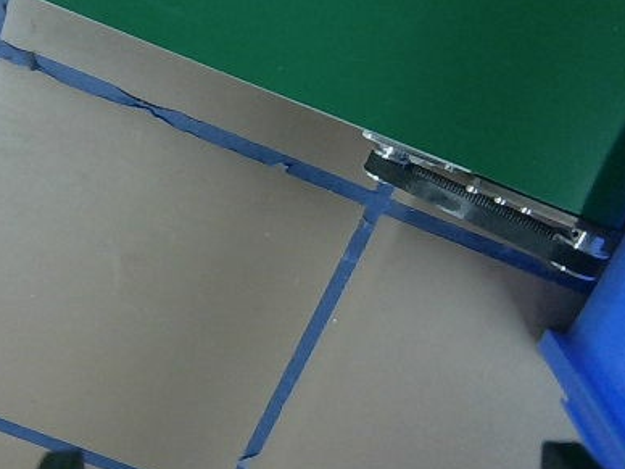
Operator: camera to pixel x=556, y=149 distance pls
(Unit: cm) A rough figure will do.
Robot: 35 centimeters
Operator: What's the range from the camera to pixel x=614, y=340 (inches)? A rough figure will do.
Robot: 16 inches
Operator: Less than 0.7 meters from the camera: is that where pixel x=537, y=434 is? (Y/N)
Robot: Y
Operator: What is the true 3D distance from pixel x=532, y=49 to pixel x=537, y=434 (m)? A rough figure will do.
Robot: 0.27 meters
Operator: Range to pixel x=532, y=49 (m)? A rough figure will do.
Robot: 0.33 meters
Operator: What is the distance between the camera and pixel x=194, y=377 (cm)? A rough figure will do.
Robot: 48 centimeters
